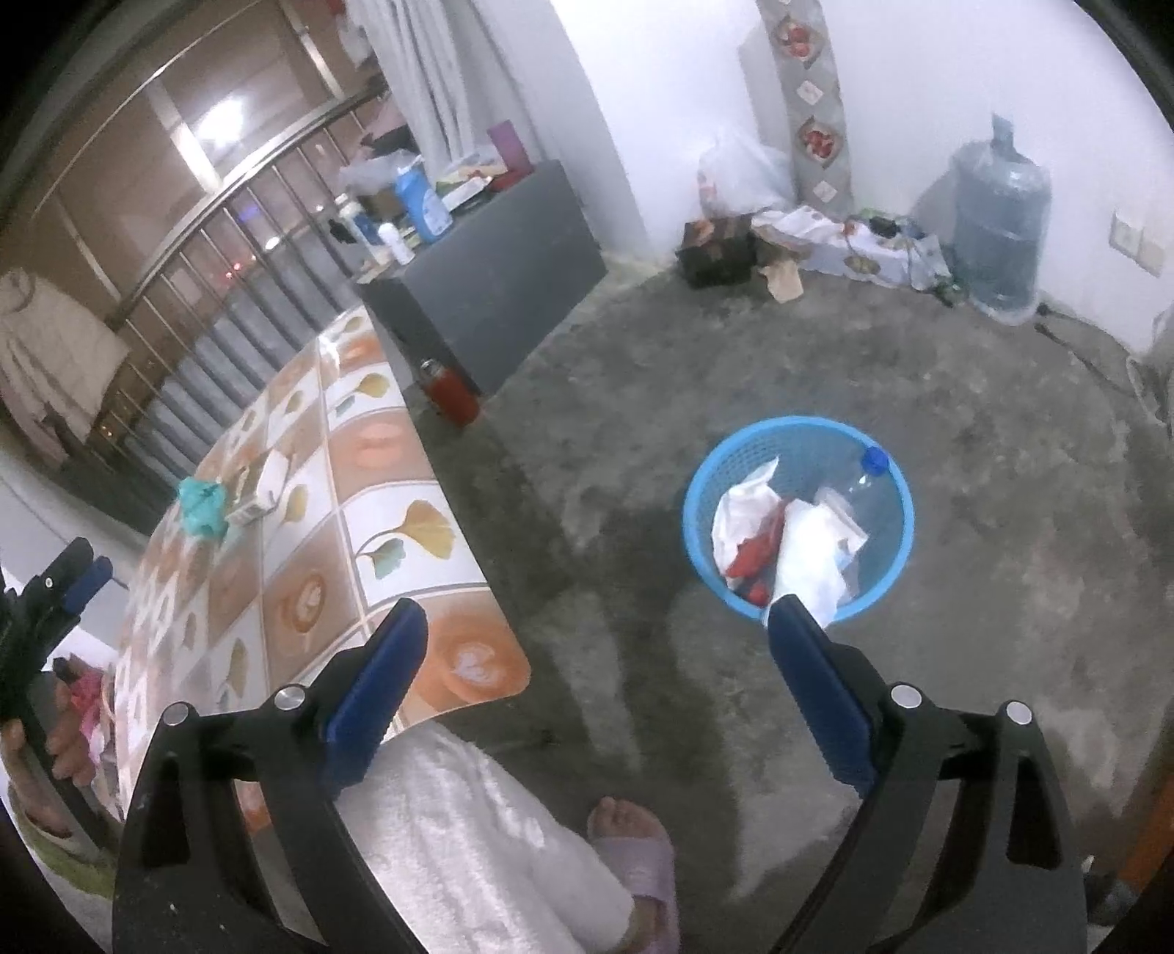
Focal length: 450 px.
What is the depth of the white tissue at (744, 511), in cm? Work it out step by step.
True size ≈ 5.8 cm
Edge pixels: (723, 494), (761, 525)
Size in pixels = sqrt((761 - 723)^2 + (525 - 494)^2) = 49 px
Distance from the camera = focal length * true size / size in pixels = 450 * 5.8 / 49 = 53.3 cm
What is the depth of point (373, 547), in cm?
23.1
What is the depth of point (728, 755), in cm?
48.8
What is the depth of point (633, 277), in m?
1.17
